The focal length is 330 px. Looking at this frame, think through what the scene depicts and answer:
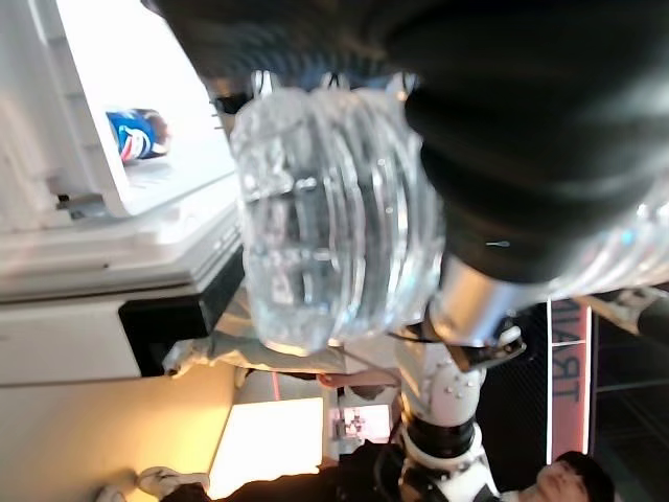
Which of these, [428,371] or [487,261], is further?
[428,371]

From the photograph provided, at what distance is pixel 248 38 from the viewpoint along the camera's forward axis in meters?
0.068

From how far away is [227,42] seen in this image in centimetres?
7.1

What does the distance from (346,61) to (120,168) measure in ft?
0.705

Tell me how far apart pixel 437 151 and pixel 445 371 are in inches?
9.67

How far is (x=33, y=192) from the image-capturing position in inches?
8.79

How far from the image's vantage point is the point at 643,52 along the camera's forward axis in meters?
0.043

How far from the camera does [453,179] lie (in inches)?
2.79

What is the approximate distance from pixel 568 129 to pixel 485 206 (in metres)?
0.020

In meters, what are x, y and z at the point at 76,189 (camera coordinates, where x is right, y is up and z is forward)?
(-0.180, 0.054, 0.224)

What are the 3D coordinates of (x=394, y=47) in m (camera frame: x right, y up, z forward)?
(0.010, 0.040, 0.059)

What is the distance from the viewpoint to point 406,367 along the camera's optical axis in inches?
11.52

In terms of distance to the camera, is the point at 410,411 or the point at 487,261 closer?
the point at 487,261

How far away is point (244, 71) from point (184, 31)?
18mm

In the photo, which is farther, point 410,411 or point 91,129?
point 410,411

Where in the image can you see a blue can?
[136,136]

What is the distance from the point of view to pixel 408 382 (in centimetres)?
29.8

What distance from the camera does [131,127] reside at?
1.263ft
